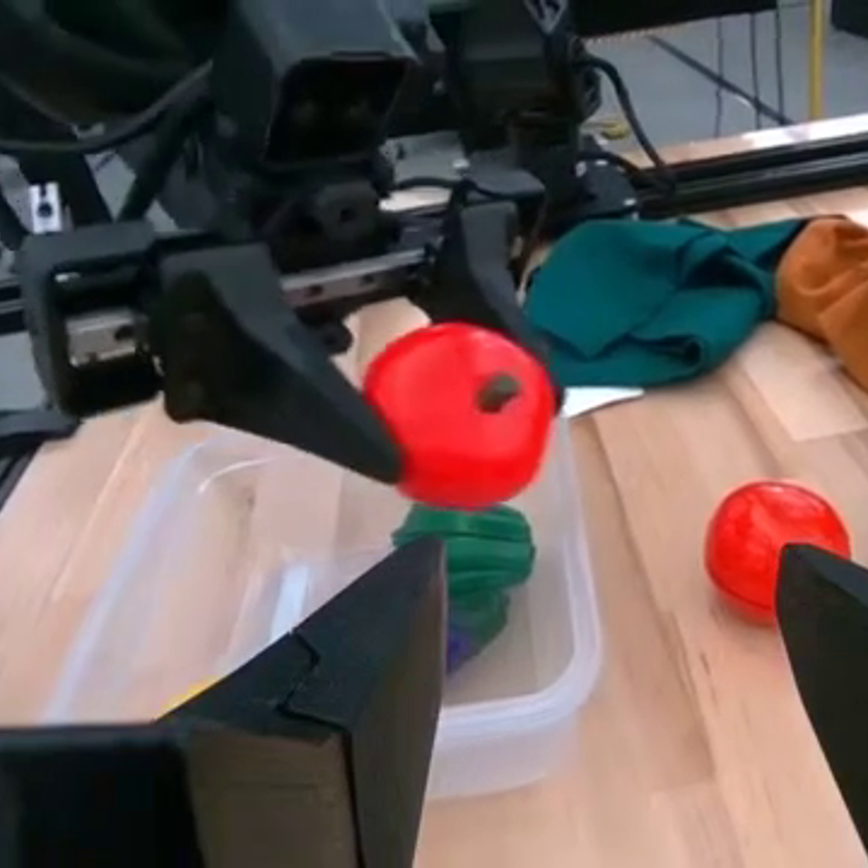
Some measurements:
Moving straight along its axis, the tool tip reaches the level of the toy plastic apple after 10.8 centimetres.
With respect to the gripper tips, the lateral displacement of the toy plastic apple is 3.0 centimetres left.
